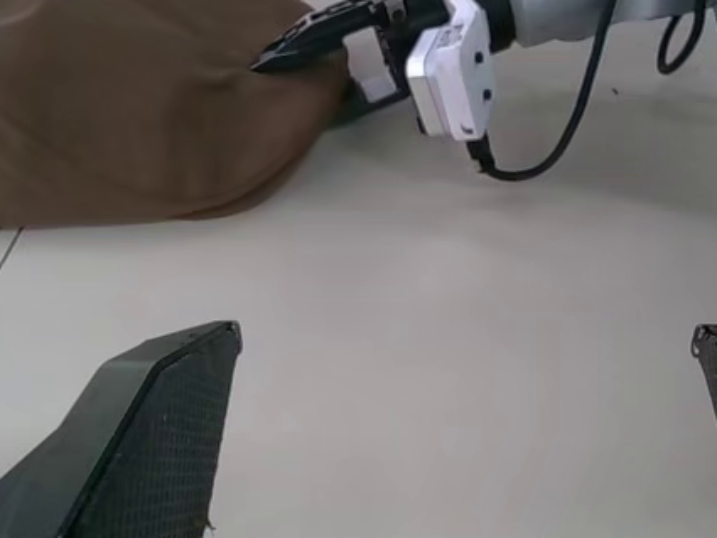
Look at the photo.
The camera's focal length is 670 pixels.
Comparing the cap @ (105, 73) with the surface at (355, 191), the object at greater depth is the surface at (355, 191).
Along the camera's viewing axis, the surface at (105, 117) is 31.7 cm out.
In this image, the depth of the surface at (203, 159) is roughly 33.3 cm.
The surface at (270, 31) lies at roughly 36.6 cm from the camera.
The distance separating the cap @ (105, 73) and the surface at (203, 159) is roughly 5.7 cm.
